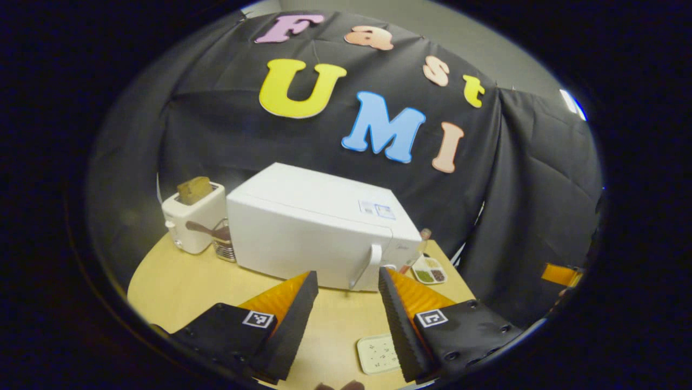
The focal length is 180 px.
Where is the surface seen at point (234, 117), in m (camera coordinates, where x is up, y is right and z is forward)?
(0.386, -0.467, 0.539)

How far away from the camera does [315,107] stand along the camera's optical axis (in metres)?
0.617

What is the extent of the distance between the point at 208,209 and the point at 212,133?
415 millimetres

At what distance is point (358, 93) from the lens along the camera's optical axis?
2.045 feet

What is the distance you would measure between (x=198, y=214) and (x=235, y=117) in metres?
0.478

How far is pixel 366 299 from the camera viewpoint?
426 millimetres

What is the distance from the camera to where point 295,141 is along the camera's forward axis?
664mm

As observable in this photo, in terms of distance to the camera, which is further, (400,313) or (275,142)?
(275,142)

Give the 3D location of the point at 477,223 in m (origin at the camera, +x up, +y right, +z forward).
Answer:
(-0.180, 0.848, 0.868)

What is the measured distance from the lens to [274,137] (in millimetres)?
633

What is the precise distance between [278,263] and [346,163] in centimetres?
55.4

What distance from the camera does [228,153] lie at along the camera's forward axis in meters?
0.598

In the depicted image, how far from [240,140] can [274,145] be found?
0.158 meters

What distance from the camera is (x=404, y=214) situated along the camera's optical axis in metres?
0.451

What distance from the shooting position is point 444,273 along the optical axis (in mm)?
561

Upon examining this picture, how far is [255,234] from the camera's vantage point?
1.101 feet

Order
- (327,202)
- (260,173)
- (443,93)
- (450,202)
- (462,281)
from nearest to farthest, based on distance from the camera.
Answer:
(327,202), (260,173), (462,281), (443,93), (450,202)

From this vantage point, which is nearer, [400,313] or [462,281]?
[400,313]

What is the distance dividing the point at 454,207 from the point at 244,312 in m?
1.138

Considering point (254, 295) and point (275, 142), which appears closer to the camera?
point (254, 295)

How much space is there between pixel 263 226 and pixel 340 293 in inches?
12.10

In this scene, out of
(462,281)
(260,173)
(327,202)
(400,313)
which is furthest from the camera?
(462,281)

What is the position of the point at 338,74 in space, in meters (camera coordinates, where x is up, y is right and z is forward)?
(0.612, -0.032, 0.566)
